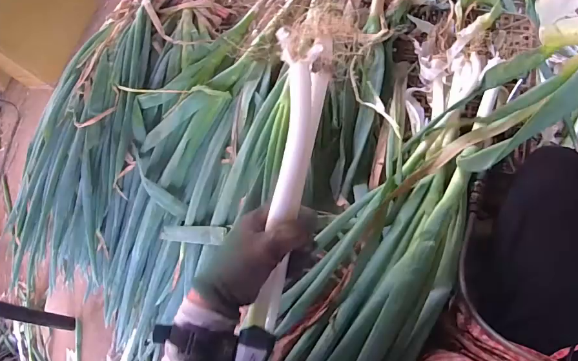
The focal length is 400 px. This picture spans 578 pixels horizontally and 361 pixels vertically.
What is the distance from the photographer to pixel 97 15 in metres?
1.850

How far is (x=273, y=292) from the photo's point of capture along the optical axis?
428mm

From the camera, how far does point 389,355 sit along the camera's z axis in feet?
1.408

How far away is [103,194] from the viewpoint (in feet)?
2.699

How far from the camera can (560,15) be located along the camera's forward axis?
32.6 centimetres

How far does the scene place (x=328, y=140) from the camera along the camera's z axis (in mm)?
742

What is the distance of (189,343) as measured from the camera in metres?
0.339

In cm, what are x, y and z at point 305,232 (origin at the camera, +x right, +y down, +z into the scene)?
(1.6, 5.2, 39.4)

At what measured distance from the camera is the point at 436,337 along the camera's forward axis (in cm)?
49.4

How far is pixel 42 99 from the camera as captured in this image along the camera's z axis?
1.762 metres
